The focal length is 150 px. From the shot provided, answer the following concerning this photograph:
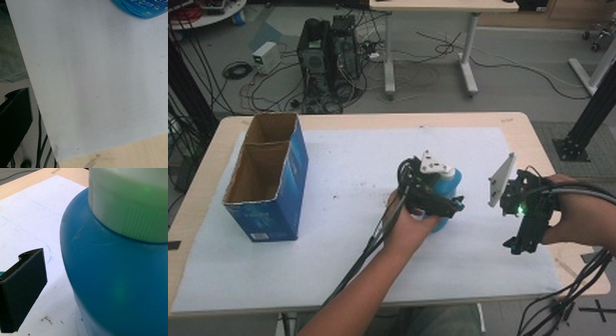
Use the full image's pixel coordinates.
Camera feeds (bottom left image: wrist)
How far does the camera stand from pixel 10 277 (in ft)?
0.23

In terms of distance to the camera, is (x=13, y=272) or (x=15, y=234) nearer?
(x=13, y=272)

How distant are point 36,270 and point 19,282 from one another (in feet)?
0.05

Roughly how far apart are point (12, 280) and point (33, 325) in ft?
0.47

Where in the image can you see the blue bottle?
(136, 283)

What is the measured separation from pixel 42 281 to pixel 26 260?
0.067 feet

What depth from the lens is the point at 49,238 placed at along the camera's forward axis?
10.92 inches

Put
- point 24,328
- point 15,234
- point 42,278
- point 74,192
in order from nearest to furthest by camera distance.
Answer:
point 42,278, point 24,328, point 15,234, point 74,192

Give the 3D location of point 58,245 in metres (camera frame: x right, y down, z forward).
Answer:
(-0.043, -0.011, 0.267)

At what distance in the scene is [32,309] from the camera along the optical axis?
19.9 cm

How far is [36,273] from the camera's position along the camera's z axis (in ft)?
0.30

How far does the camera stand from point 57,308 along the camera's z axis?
199 millimetres

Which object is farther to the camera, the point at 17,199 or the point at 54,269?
the point at 17,199

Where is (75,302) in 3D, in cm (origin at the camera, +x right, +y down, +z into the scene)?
(-1.1, 6.6, 20.4)

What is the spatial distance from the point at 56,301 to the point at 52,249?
3.54 inches

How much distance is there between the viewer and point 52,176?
0.43m

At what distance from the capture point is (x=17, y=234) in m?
0.28

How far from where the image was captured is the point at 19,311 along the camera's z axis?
0.07 meters
